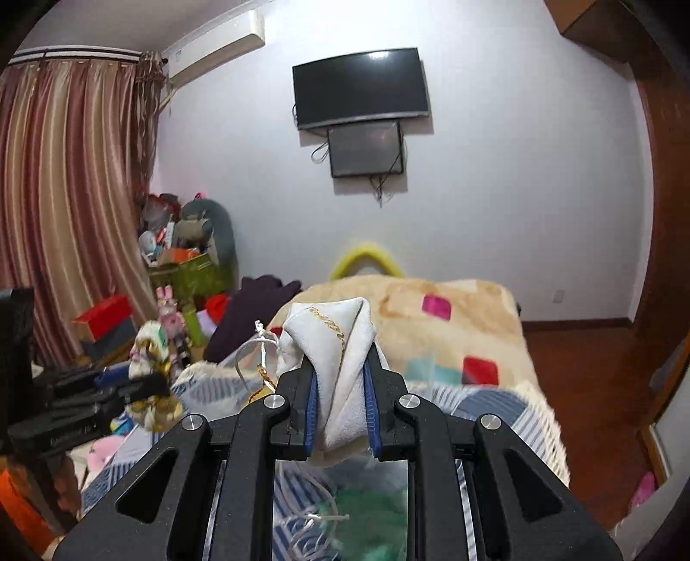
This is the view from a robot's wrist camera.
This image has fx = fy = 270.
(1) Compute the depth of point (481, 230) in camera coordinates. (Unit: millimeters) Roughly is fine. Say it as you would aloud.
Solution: one thousand three hundred millimetres
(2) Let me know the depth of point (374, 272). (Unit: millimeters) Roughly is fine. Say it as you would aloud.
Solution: one thousand five hundred forty-eight millimetres
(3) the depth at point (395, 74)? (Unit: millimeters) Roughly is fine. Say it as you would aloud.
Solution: one thousand thirty-eight millimetres
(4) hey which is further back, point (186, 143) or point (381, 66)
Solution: point (186, 143)
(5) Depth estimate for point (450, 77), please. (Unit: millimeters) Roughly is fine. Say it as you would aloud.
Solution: one thousand eight millimetres
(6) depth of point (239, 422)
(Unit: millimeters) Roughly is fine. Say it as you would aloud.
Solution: sixty-eight millimetres
